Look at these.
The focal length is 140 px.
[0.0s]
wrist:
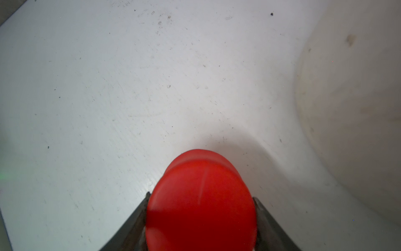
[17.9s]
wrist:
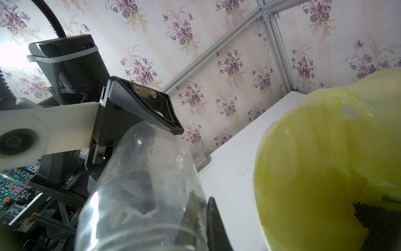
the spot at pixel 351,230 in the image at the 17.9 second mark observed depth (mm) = 271
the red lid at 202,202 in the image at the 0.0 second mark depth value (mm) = 76
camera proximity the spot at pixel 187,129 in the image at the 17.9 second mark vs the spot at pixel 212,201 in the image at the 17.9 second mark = spot at pixel 212,201 in the image at the 17.9 second mark
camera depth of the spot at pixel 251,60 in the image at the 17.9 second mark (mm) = 671
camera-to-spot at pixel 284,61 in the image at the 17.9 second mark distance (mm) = 671
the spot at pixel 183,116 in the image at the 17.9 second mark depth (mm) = 709
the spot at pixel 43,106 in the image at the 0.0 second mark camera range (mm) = 189
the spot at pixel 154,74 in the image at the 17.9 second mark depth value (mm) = 611
